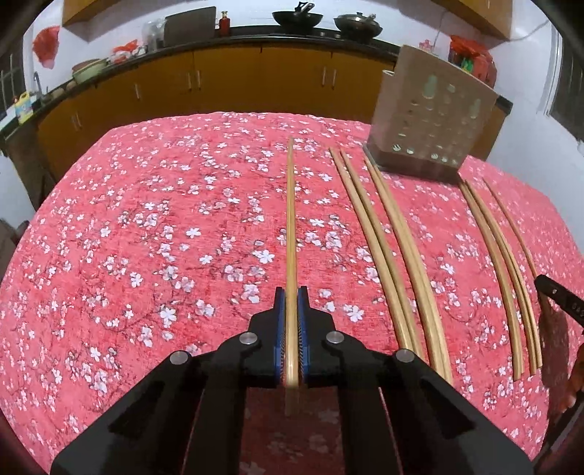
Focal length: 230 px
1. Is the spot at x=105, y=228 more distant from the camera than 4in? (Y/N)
Y
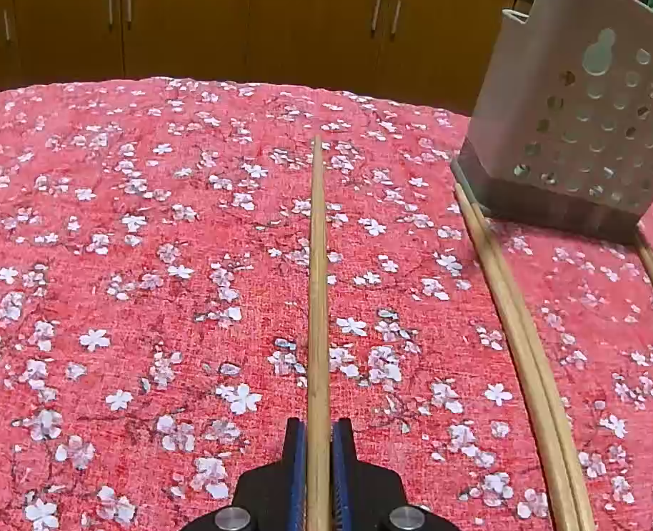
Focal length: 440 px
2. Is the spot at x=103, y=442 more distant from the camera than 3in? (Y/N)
Y
